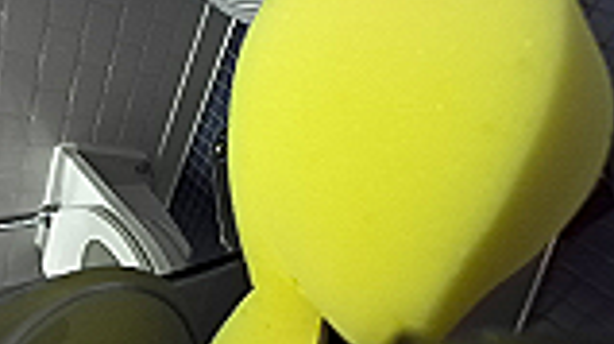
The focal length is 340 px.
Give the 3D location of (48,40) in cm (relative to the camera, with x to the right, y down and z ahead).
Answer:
(-61.7, -31.3, 79.0)

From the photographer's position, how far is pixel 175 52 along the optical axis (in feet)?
3.378

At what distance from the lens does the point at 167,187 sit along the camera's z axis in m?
1.221

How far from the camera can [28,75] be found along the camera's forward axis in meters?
0.795

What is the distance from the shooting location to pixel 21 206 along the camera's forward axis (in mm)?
923

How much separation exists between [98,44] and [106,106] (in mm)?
173

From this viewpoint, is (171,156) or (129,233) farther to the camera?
(171,156)

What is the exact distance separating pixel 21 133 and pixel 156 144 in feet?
1.198

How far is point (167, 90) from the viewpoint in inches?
42.13

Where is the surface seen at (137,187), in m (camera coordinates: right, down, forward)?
(-0.559, 0.051, 1.095)

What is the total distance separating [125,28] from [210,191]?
52.8cm

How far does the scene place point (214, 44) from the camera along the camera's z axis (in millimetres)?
1072

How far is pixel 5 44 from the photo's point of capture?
73.8cm

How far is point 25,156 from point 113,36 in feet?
1.301

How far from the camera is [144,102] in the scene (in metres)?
1.035

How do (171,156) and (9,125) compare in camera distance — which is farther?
(171,156)
